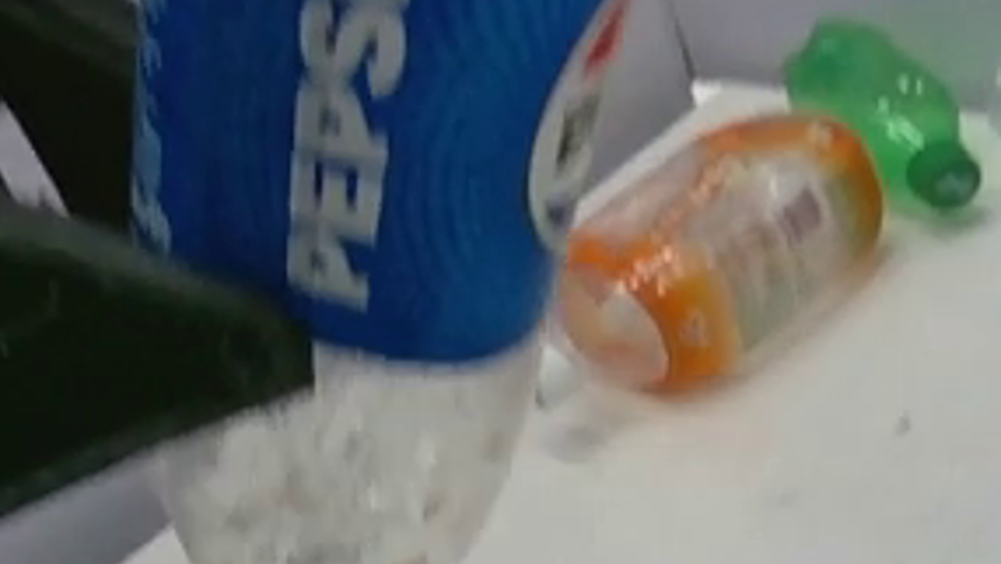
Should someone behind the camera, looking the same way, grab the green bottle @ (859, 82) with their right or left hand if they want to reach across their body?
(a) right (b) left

b

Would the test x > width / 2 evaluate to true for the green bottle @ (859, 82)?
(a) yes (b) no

a

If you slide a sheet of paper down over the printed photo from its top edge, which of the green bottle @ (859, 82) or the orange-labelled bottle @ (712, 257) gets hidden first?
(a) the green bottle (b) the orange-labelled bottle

a

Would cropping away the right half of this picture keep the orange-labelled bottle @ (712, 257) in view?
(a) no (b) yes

a

